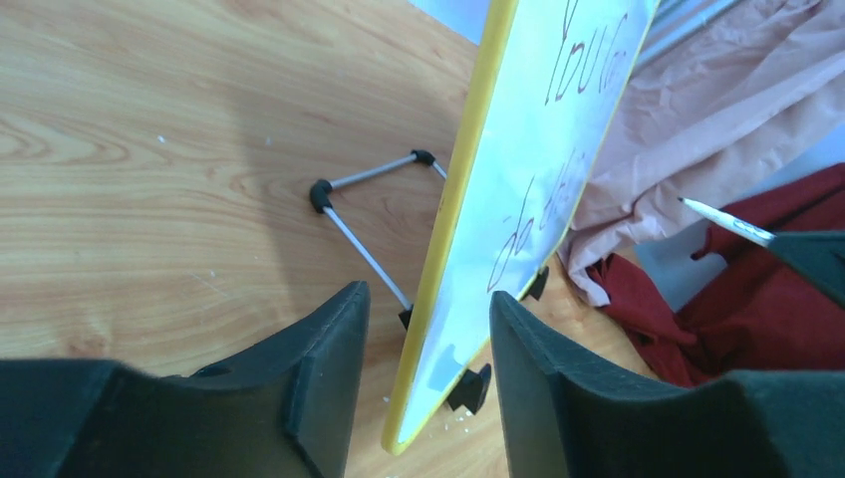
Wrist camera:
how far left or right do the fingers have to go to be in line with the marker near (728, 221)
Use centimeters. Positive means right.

22.4

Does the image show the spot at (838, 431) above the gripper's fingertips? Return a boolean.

False

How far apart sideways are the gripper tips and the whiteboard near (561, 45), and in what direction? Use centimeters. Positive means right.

4.8

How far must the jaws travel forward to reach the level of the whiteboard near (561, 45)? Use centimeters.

7.7

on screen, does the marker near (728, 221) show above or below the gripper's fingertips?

Above

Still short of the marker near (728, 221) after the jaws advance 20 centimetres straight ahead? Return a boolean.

False

